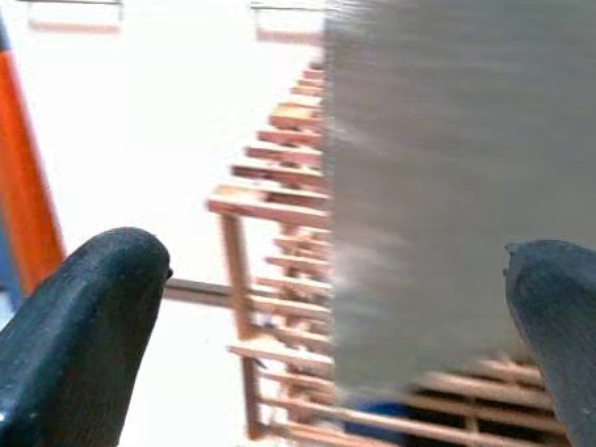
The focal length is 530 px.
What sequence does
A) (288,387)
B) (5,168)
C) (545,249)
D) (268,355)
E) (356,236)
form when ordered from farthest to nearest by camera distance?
(5,168) → (288,387) → (268,355) → (356,236) → (545,249)

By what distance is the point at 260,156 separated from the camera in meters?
0.586

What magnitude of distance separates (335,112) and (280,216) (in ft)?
0.970

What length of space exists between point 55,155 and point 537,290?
1179 mm

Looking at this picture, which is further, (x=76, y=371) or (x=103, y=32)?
(x=103, y=32)

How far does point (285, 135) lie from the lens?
2.049 feet

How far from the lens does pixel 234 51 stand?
3.039 ft

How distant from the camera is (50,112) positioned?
1.061 m

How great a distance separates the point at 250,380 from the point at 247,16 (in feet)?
1.953

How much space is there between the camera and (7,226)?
1.094 m

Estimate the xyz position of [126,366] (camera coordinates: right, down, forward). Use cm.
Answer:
(-2.7, 2.3, 8.5)

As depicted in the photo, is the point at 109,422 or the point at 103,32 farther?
the point at 103,32

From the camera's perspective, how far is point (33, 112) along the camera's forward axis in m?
1.070

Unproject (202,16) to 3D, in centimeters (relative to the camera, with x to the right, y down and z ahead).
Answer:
(-16.5, -35.9, 91.1)

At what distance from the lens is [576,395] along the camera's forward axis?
0.083 m

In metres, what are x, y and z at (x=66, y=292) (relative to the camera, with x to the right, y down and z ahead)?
(-0.032, 0.010, 0.073)

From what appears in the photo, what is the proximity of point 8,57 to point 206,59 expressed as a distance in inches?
15.62

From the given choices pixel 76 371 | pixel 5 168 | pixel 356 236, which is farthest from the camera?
pixel 5 168

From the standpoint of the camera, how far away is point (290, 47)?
90.3cm

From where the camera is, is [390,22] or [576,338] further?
[390,22]

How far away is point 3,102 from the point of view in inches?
39.82

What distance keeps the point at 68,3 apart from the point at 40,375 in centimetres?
104.1
